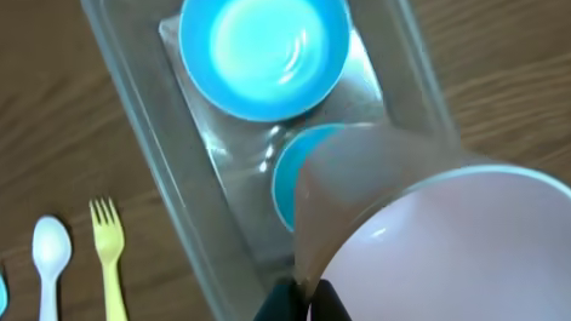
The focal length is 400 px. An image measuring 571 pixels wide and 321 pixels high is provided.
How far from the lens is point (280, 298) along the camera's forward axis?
0.263 ft

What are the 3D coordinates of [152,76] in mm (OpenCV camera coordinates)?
(-114, -72, 345)

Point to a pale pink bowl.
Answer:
(464, 263)

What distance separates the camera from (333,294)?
0.269ft

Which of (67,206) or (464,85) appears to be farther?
(67,206)

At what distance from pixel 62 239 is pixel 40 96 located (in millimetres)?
126

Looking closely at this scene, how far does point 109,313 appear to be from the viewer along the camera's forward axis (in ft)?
1.173

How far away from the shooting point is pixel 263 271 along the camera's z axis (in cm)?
35.8

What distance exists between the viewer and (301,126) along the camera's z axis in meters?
0.343

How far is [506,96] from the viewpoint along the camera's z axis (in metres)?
0.334

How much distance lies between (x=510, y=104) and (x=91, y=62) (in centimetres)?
36.7

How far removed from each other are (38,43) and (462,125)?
1.228 ft

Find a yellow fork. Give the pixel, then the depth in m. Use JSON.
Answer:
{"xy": [109, 269], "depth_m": 0.355}

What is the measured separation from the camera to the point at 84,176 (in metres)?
0.356

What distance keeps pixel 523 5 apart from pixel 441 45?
7.9 cm

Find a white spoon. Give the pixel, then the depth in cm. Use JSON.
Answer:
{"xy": [49, 287], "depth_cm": 35.7}

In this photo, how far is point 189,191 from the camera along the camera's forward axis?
13.92 inches

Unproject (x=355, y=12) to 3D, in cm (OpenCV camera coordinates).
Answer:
(6.0, -12.7, 33.2)

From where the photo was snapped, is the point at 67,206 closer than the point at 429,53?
No
